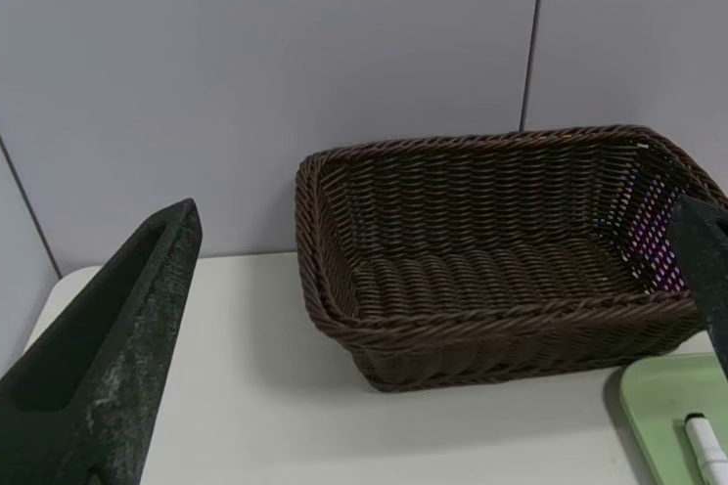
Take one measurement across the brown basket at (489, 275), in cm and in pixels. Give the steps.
True size ~ 18.8 cm
Opposite edges: (507, 134), (529, 376)
Size in the image = sqrt((529 - 507)**2 + (376 - 134)**2) = 243 px
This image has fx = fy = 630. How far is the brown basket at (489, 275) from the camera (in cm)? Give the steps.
Distance from the camera = focal length * true size / size in the image = 630 * 18.8 / 243 = 48.7 cm
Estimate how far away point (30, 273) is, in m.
0.51
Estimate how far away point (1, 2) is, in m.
0.42
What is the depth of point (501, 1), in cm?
44.8
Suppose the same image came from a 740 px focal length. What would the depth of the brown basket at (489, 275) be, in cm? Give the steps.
Distance from the camera = focal length * true size / size in the image = 740 * 18.8 / 243 = 57.3 cm
